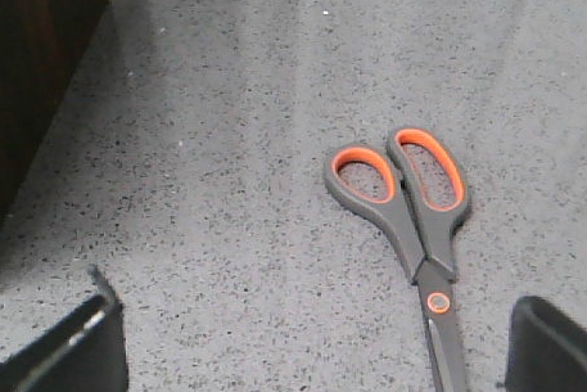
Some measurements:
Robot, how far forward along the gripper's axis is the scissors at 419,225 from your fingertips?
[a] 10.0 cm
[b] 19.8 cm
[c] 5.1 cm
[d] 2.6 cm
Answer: b
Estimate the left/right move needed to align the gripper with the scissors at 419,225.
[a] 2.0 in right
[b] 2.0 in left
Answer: a
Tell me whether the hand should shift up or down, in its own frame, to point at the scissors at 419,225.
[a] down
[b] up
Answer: a
